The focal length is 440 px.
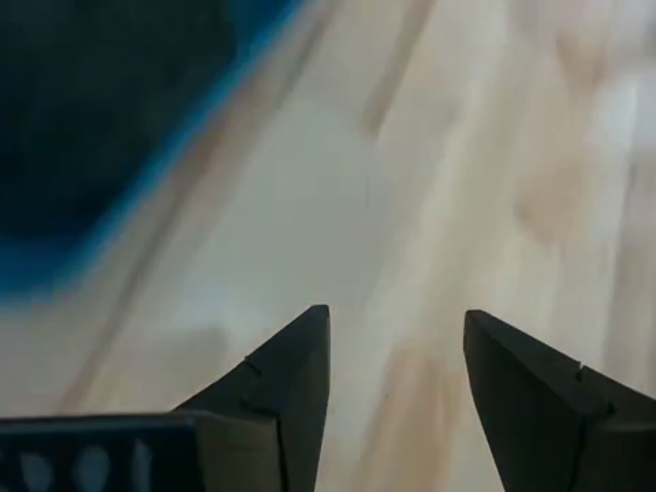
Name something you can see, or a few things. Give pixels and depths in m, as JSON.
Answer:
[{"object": "blue bin", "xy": [45, 151], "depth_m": 0.142}]

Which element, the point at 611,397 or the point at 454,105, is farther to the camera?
the point at 454,105

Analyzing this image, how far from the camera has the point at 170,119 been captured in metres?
0.159

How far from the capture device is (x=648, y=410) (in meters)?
0.057

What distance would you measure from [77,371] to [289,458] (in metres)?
0.099

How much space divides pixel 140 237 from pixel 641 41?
0.375m

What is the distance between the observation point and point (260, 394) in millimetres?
65

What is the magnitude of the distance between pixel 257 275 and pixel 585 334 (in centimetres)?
18.7

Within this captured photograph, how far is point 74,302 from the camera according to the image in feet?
0.459

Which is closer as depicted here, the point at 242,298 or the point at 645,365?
the point at 242,298

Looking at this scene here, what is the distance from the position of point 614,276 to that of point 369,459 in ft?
0.621

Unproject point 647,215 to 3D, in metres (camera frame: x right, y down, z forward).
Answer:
(0.215, -0.021, 0.280)

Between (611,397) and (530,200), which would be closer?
(611,397)

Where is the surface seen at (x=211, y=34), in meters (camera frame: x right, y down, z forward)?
(-0.044, -0.079, 0.170)

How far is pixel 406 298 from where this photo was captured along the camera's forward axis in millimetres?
191

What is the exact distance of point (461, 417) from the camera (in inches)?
7.52

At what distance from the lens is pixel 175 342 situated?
0.494ft

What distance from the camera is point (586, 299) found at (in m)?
0.239
